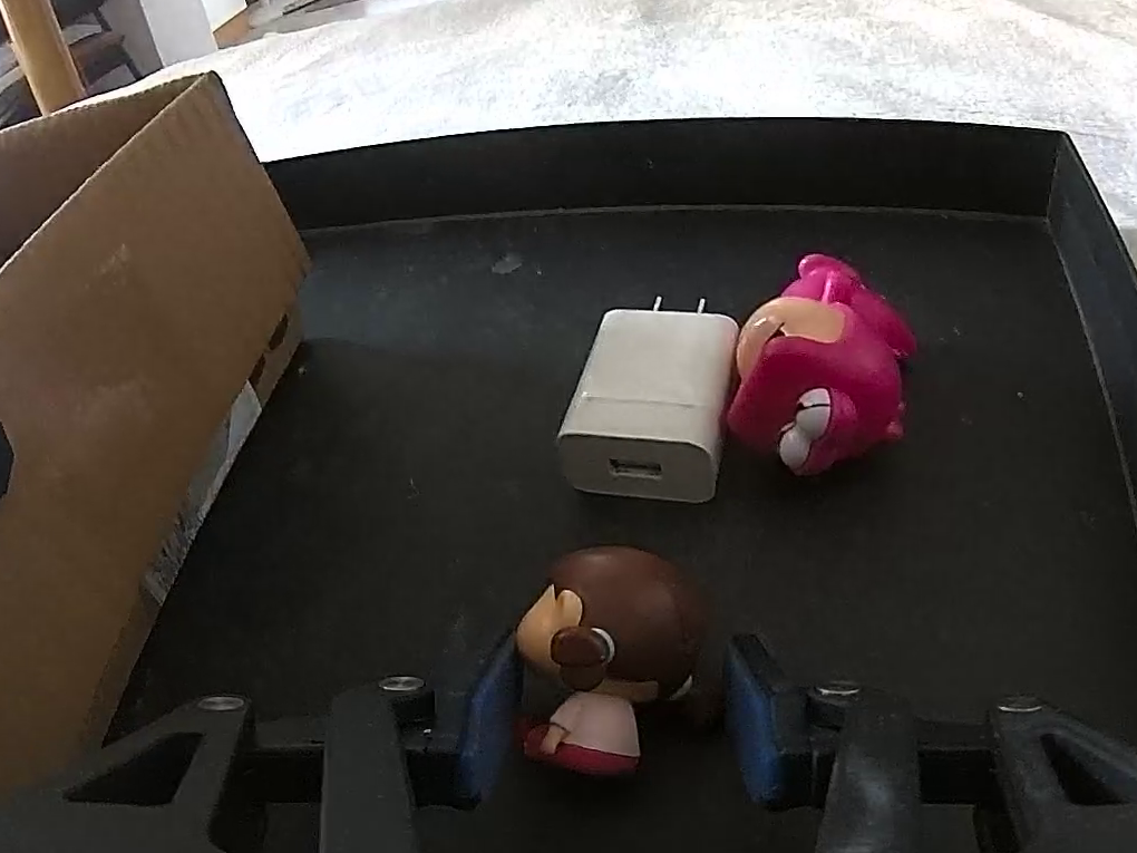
Suppose the frame gets spun around a half turn. Would the pink figurine at (825, 385) then be to the right or left of the white charger?

Left

To crop the pink figurine at (825, 385) out of the photo while keeping the brown-haired figurine at (624, 619), which edge should you trim from: bottom or top?

Top

If this photo were turned upside down, would the pink figurine at (825, 385) show up to the right or left of the white charger?

Left

Does a band rising from the image's bottom edge touch the brown-haired figurine at (624, 619) before it touches the white charger?

Yes

